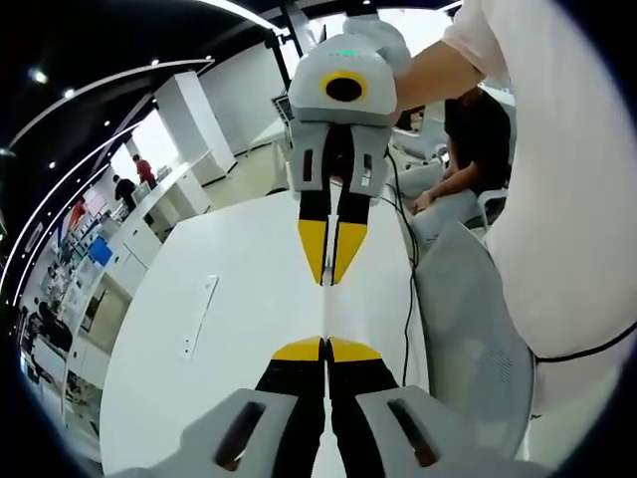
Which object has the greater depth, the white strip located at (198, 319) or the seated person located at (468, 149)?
the seated person
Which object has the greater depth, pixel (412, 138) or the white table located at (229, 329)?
pixel (412, 138)
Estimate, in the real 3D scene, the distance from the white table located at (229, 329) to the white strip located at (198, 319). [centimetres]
13.7 cm
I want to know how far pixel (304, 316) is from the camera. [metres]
0.453 m
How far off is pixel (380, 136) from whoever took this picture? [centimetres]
15.1 cm
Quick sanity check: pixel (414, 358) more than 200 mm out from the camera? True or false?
true
